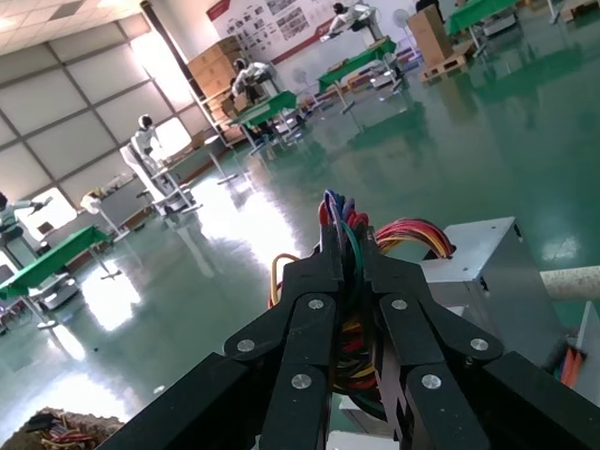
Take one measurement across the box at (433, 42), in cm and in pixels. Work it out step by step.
Actual span ≈ 73.0 cm
Opposite edges: (420, 12), (442, 62)
Span in pixels = √((442 - 420)² + (62 - 12)²) = 55 px
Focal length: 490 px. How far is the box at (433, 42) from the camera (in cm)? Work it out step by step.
Distance from the camera = focal length · actual span / span in pixels = 490 · 73.0 / 55 = 650.4 cm
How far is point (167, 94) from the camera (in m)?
9.524
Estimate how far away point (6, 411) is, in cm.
386.7
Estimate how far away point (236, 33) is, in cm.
913.5
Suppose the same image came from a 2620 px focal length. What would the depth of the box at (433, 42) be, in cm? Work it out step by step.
Distance from the camera = focal length · actual span / span in pixels = 2620 · 73.0 / 55 = 3477.5 cm
